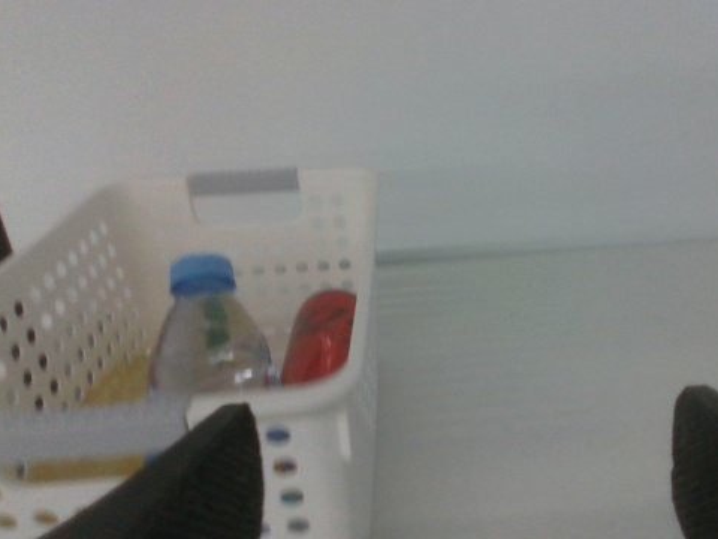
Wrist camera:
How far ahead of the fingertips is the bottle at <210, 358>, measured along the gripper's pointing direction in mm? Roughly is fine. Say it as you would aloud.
two hundred twenty-six millimetres

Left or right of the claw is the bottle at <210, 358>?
left

